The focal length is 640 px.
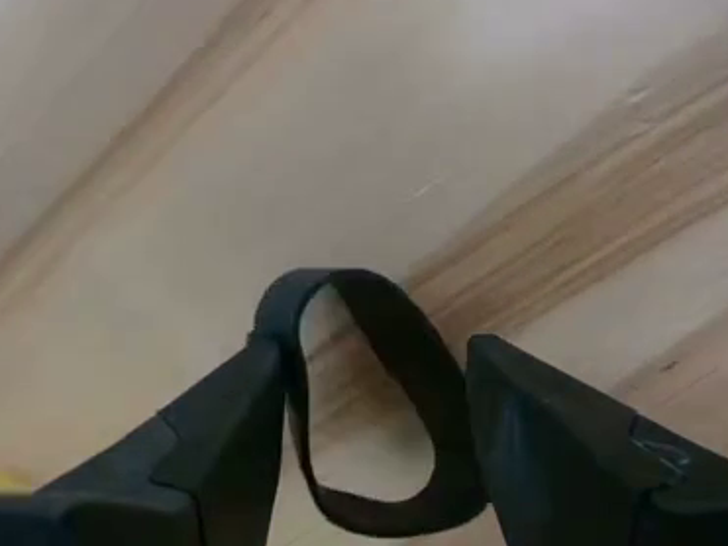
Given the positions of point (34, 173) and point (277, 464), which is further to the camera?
point (34, 173)

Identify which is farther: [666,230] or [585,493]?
[666,230]

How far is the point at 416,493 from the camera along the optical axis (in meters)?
0.136

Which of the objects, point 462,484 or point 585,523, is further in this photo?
point 462,484

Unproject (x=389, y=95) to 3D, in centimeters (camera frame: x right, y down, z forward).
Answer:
(0.4, -3.3, 11.6)

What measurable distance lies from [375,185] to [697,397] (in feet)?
0.257

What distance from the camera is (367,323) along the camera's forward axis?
0.412ft

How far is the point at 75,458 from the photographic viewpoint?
5.41 inches

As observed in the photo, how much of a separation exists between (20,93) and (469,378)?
0.098 metres

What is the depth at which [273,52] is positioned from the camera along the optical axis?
4.48 inches

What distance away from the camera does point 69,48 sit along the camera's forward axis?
0.371ft

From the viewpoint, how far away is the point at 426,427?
13.2 centimetres

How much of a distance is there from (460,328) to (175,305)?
0.189 feet

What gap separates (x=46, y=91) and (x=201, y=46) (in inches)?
1.23

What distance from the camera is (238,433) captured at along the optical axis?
0.233 ft

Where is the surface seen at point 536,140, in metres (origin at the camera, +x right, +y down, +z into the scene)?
(0.032, -0.025, 0.119)

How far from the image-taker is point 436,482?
5.26 inches
